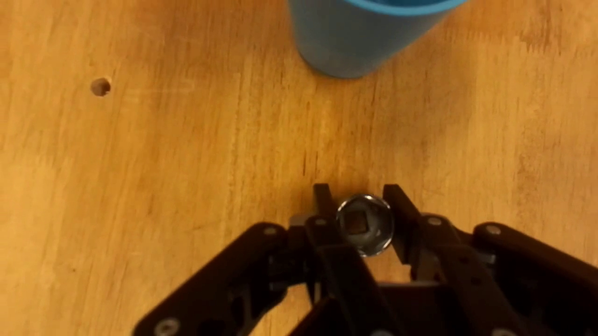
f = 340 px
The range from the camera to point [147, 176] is 17.0 cm.
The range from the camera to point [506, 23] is 18.9 cm.
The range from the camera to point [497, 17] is 18.9 cm.
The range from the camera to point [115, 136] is 17.0 cm.
